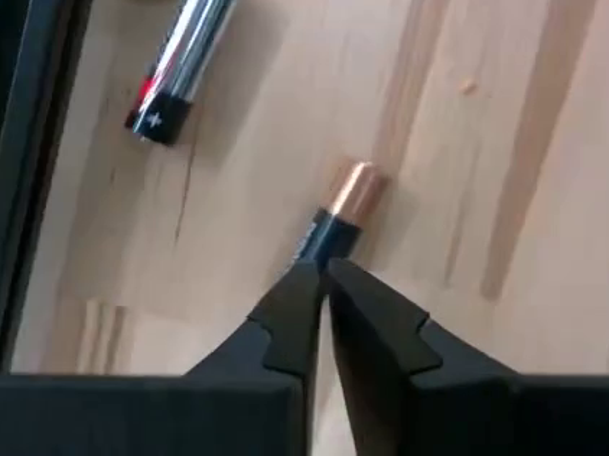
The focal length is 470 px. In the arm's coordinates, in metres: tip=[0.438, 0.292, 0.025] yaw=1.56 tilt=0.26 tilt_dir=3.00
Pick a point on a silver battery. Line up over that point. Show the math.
Silver battery: at (182, 44)
Spot straight below the gripper: (317, 256)
Offset right in the image ≈ -0.035 m
Offset up in the image ≈ 0.057 m
Image right, in the arm's axes = (cos(yaw), sin(yaw)) = (cos(1.56), sin(1.56)) = (0.011, 1.000)
Image up, in the arm's axes = (-sin(yaw), cos(yaw)) = (-1.000, 0.011)
Move = offset right × image right + offset up × image up = -0.035 × (0.011, 1.000) + 0.057 × (-1.000, 0.011) = (-0.057, -0.034) m
Target = tip + move = (0.438, 0.292) + (-0.057, -0.034) = (0.381, 0.258) m
Distance to move = √((-0.057)² + (-0.034)²) = 0.066 m
Lined up already (within 0.02 m)? 0.066 ≥ 0.02, so no
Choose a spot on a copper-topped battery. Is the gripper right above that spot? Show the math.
Copper-topped battery: at (344, 212)
Spot straight below the gripper: (317, 256)
Offset right in the image ≈ 0.007 m
Offset up in the image ≈ 0.013 m
Image right, in the arm's axes = (cos(yaw), sin(yaw)) = (cos(1.56), sin(1.56)) = (0.011, 1.000)
Image up, in the arm's axes = (-sin(yaw), cos(yaw)) = (-1.000, 0.011)
Move = offset right × image right + offset up × image up = 0.007 × (0.011, 1.000) + 0.013 × (-1.000, 0.011) = (-0.013, 0.007) m
Target = tip + move = (0.438, 0.292) + (-0.013, 0.007) = (0.425, 0.299) m
Distance to move = √((-0.013)² + 0.007²) = 0.015 m
Lined up (within 0.02 m)? 0.015 < 0.02, so yes
